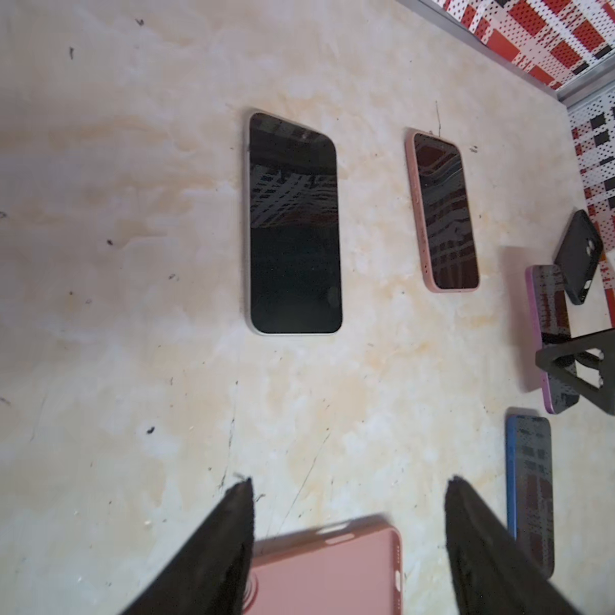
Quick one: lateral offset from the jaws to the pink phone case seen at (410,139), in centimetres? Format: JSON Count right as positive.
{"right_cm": 6.3}
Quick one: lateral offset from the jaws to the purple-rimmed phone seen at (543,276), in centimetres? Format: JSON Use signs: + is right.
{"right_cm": 21.6}
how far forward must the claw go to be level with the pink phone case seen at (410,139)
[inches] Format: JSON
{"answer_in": 12.0}
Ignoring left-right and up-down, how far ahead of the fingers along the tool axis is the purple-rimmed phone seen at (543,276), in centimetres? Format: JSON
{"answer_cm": 28.9}
